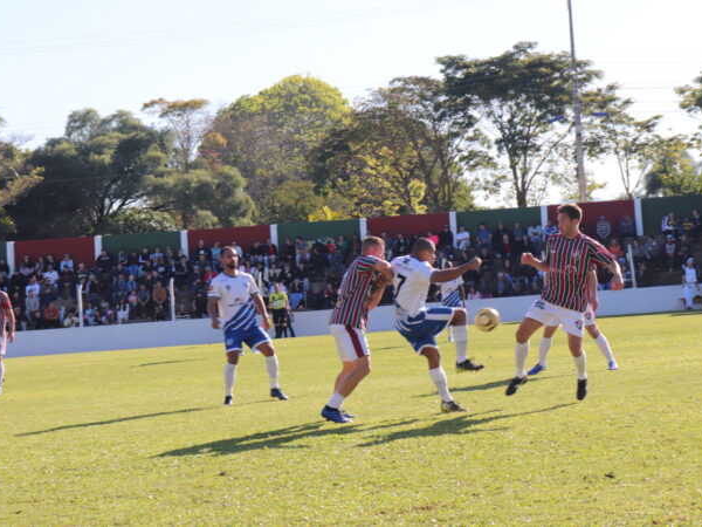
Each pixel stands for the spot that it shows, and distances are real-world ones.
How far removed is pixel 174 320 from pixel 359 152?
28231mm

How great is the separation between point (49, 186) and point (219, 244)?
1134 inches

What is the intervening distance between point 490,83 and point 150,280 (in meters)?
27.5

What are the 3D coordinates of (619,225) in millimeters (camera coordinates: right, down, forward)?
(10874, -1540, 39893)

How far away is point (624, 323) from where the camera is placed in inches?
1071

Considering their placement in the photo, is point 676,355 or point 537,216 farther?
point 537,216

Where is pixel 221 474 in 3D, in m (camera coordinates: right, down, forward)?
(-1.03, 1.69, 7.88)

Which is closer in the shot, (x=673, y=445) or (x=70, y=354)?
(x=673, y=445)

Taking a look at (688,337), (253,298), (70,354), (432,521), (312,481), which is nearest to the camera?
(432,521)

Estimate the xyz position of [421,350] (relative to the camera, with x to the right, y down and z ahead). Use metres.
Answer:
(0.75, 0.92, 10.39)

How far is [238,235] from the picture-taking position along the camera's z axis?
42.0 meters

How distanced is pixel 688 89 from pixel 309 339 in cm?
3678

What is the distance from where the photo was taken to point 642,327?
81.4ft

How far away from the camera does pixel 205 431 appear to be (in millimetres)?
10486

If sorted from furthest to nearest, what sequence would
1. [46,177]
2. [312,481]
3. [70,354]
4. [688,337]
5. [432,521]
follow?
[46,177]
[70,354]
[688,337]
[312,481]
[432,521]

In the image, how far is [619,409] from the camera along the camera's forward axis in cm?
984

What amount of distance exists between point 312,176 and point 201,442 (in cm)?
5845

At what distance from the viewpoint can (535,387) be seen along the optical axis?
1239 cm

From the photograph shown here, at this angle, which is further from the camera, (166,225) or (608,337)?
(166,225)

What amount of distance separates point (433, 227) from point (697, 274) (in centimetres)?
1050

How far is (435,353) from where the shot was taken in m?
10.3

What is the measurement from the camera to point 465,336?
46.8ft

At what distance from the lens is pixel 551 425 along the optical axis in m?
9.08
